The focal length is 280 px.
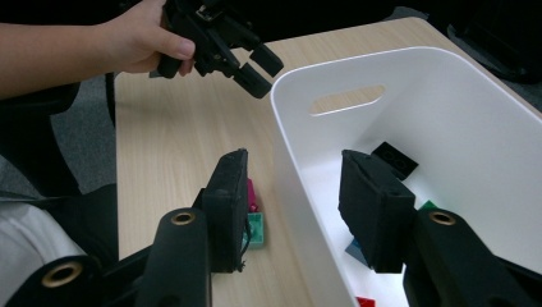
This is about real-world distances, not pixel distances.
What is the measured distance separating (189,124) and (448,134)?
312mm

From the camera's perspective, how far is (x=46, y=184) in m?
0.462

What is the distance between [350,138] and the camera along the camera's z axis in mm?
330

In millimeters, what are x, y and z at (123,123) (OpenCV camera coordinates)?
(-207, -43, 389)

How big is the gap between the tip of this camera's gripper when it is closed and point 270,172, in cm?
23.3

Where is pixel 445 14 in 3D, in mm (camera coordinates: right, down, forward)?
(905, -718, 1417)

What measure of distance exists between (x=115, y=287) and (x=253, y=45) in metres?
0.313

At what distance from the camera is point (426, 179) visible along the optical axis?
1.027 ft

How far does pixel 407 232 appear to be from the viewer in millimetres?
74

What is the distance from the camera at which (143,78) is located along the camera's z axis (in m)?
0.444

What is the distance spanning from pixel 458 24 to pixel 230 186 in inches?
80.52

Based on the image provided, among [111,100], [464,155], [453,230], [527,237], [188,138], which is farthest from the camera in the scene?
[111,100]

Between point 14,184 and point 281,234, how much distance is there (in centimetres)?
122.2

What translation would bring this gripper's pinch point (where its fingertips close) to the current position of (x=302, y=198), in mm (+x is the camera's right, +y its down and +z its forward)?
(12, 20, 65)

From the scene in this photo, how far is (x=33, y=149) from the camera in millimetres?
407

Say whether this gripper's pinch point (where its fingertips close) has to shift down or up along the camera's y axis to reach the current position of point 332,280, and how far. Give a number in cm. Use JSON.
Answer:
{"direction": "down", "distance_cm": 6.4}

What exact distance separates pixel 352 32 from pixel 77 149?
113.7 centimetres

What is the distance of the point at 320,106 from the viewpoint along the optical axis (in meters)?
0.411

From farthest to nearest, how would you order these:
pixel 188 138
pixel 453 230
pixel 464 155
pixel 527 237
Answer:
pixel 188 138, pixel 464 155, pixel 527 237, pixel 453 230

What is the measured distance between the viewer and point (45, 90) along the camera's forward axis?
33.6 centimetres

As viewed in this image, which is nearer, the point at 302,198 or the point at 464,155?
the point at 302,198

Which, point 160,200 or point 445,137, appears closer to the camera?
point 445,137

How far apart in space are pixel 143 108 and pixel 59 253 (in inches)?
8.31

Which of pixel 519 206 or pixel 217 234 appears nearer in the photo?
pixel 217 234

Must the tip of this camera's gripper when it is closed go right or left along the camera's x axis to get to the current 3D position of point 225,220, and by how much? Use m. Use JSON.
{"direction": "left", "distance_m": 0.021}

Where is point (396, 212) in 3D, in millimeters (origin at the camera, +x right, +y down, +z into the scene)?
(33, 15, 72)

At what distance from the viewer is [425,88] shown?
10.69 inches
